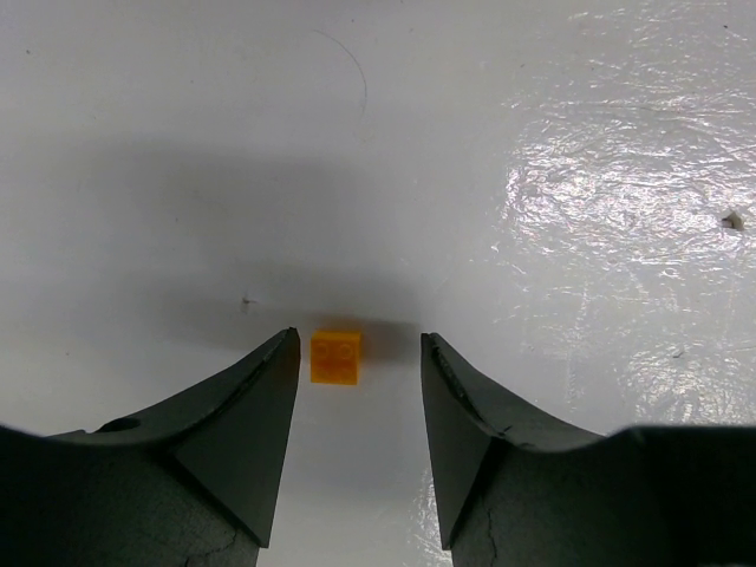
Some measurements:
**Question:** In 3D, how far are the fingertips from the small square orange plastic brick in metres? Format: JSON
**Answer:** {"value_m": 0.008}

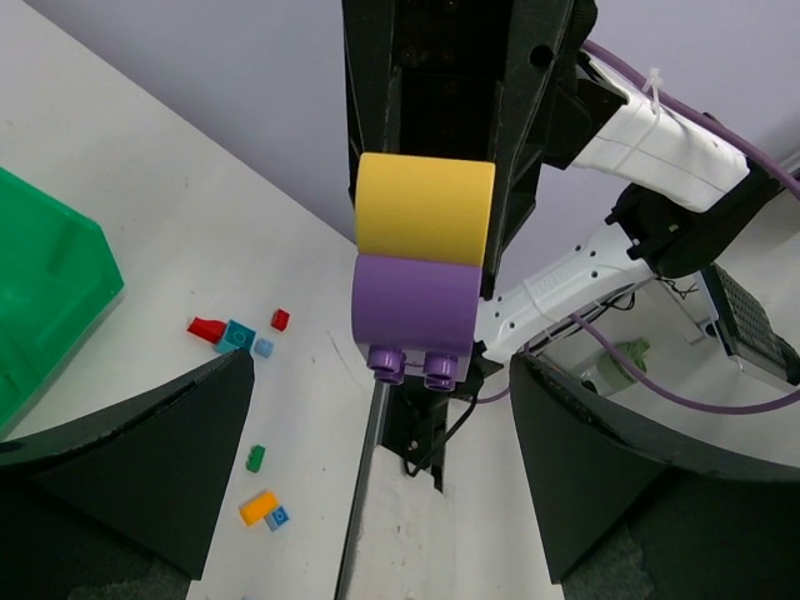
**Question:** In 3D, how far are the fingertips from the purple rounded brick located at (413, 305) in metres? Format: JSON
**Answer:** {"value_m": 0.035}

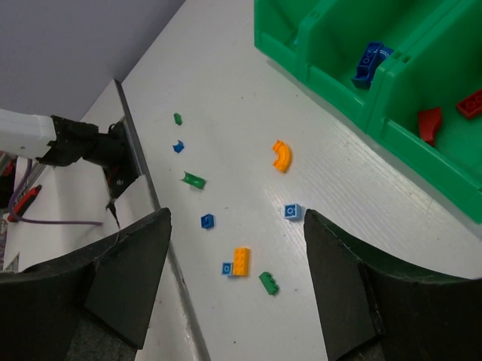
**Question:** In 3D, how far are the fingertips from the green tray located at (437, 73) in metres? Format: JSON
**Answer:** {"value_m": 0.227}

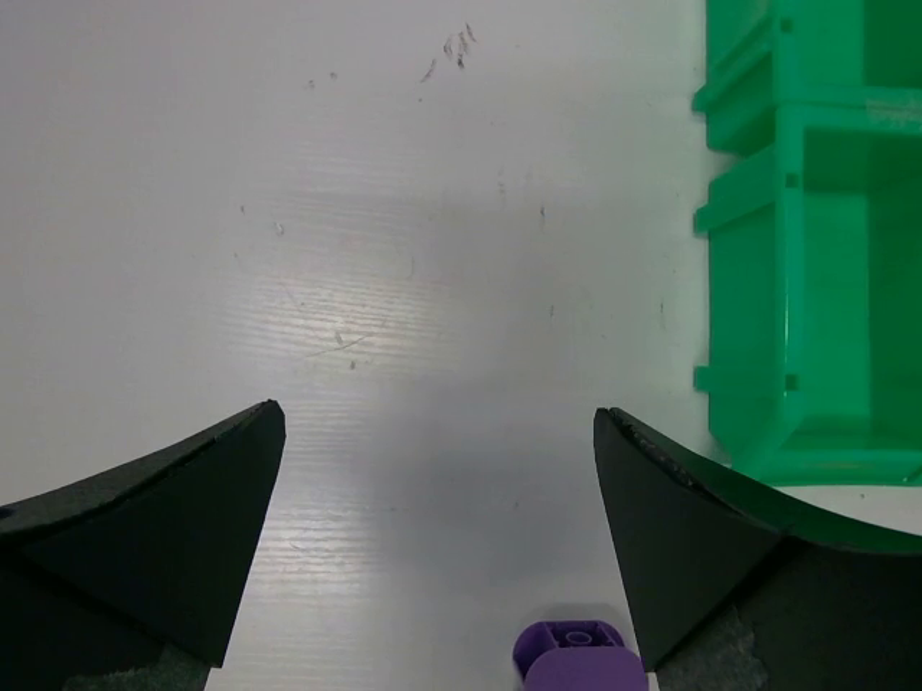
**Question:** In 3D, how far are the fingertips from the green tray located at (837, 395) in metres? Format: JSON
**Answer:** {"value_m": 0.288}

